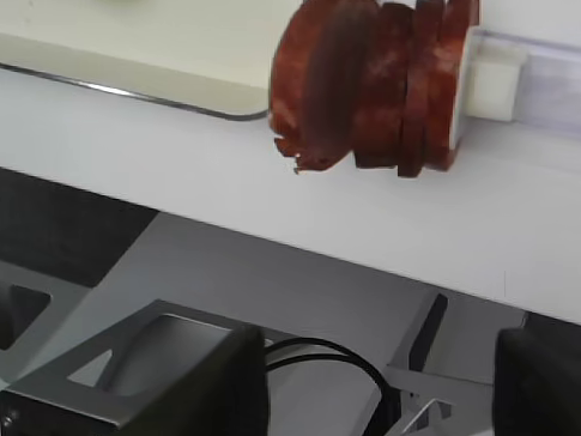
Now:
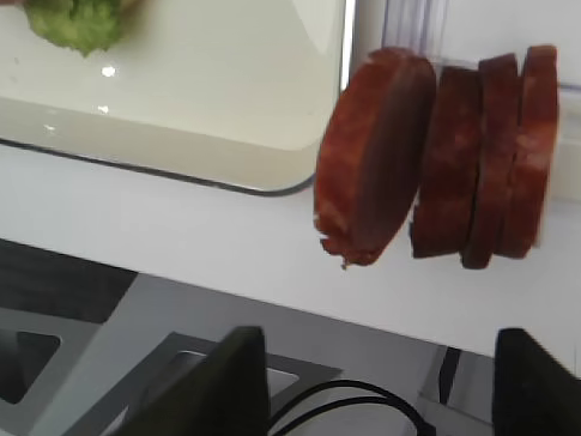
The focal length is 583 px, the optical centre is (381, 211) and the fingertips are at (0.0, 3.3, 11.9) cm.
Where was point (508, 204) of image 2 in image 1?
[426, 104]
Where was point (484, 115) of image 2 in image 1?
[412, 37]
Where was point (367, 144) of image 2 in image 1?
[313, 52]
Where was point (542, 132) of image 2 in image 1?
[454, 45]
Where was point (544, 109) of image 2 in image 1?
[456, 27]
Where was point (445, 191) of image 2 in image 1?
[378, 99]
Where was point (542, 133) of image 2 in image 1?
[453, 46]
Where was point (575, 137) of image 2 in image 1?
[487, 59]
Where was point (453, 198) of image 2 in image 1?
[385, 106]
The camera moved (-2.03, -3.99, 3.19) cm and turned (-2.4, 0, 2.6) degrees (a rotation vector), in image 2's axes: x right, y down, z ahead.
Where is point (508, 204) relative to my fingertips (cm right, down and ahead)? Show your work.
In image 1: (426, 104)
Lens distortion: small
Without the rotation = (426, 104) rotated by (2.4, 0, -2.6) degrees = (421, 77)
Shift in y = 77 - 204 = -127 px
Pixels from centre = 77 - 211 = -134 px
Depth = (focal length * move down - pixels from centre * move ahead) / shift = (583 * (-3.99) - (-134) * 3.19) / (-127) = (-2326.17 - (-427.46)) / (-127) = -1898.71 / (-127) = 15.0 cm
Right of the camera = (x - centre x) * depth / focal length = (508 - 381) * 15.0 / 583 = 3.3 cm
Down from the camera = (y - centre y) * depth / focal length = (204 - 211) * 15.0 / 583 = -0.2 cm
Offset = (right, down, depth) - fingertips = (3.3, -0.2, 15.0) - (0.0, 3.3, 11.9) = (3.3, -3.5, 3.1) cm
If I closed now, would that point be between the fingertips? no
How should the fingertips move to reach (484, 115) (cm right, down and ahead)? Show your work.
In image 1: (412, 37)
Lens distortion: small
Without the rotation = (412, 37) rotated by (2.4, 0, -2.6) degrees = (404, 9)
Shift in y = 9 - 115 = -106 px
Pixels from centre = 9 - 211 = -202 px
Depth = (focal length * move down - pixels from centre * move ahead) / shift = (583 * (-3.99) - (-202) * 3.19) / (-106) = (-2326.17 - (-644.38)) / (-106) = -1681.79 / (-106) = 15.9 cm
Right of the camera = (x - centre x) * depth / focal length = (484 - 381) * 15.9 / 583 = 2.8 cm
Down from the camera = (y - centre y) * depth / focal length = (115 - 211) * 15.9 / 583 = -2.6 cm
Offset = (right, down, depth) - fingertips = (2.8, -2.6, 15.9) - (0.0, 3.3, 11.9) = (2.8, -5.9, 4.0) cm
If I closed now, would that point be between the fingertips? no
